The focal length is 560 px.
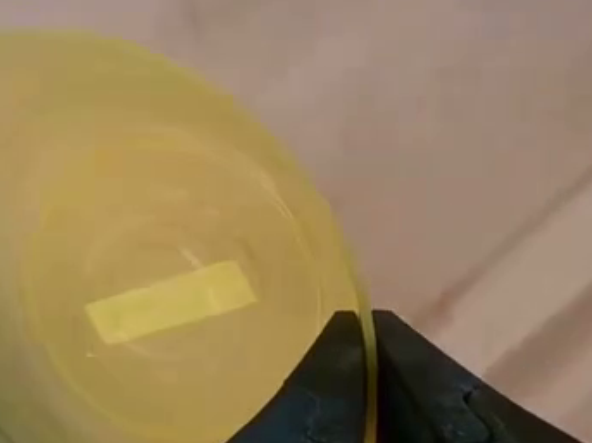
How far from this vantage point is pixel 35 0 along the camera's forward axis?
0.932 feet

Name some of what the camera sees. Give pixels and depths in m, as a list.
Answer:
- yellow bowl (59, 274): 0.146 m

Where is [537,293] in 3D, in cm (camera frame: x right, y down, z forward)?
(13.0, 3.9, 29.3)

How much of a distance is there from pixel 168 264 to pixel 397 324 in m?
0.073

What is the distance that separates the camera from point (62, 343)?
5.79 inches

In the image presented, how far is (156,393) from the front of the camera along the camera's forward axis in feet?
0.475

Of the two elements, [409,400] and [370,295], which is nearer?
[409,400]

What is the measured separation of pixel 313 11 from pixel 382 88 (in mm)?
52

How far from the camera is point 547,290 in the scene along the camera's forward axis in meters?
0.293

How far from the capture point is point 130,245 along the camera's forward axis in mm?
147

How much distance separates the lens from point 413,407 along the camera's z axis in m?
0.070

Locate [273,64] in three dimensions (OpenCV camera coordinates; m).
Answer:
(-0.011, -0.079, 0.286)

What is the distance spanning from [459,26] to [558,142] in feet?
0.261

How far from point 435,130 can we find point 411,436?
0.775ft

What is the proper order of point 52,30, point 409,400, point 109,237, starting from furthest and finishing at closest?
1. point 52,30
2. point 109,237
3. point 409,400

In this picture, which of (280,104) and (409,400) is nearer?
(409,400)

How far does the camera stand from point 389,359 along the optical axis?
0.270 feet

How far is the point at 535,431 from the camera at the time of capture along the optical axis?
60 millimetres
